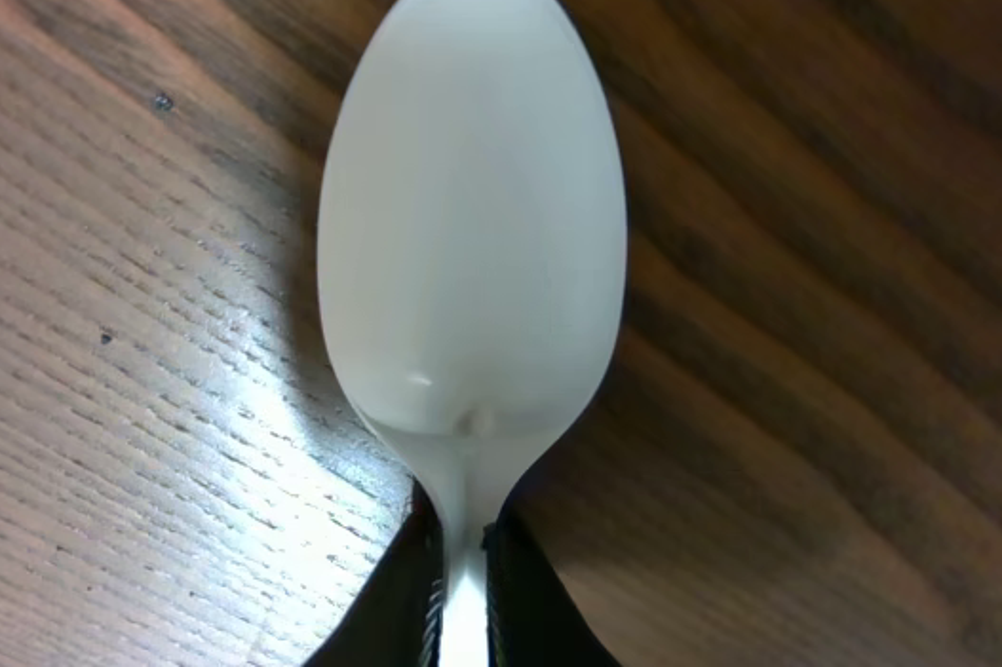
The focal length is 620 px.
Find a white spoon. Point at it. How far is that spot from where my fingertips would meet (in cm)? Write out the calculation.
Where the fingertips would meet: at (450, 545), depth ≈ 9.5 cm
White spoon: at (472, 223), depth ≈ 7.4 cm
Forward = object depth − fingertip depth = 7.4 − 9.5 = -2.1 cm
Right of the fingertips ≈ 0.3 cm
Down from the fingertips ≈ -4.6 cm
Total distance = √(forward² + right² + down²) = √((-2.1)² + 0.3² + (-4.6)²) = 5.1 cm
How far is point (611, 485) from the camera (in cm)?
9.2
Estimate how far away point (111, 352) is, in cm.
8.6
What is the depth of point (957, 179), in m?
0.07
